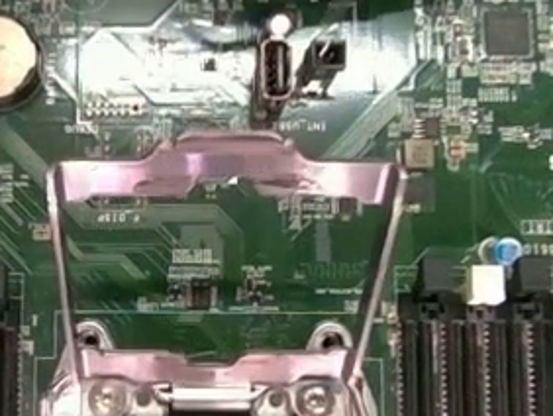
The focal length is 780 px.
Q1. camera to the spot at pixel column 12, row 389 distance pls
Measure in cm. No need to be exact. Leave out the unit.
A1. 17

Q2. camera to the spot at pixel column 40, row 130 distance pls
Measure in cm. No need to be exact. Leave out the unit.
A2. 18

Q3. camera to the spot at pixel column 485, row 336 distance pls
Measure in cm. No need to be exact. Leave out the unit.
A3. 18

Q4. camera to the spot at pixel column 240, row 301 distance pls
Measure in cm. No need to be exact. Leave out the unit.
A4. 18

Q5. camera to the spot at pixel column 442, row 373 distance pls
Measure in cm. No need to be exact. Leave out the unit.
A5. 18

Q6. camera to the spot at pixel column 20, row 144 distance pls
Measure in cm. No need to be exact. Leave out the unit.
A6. 18

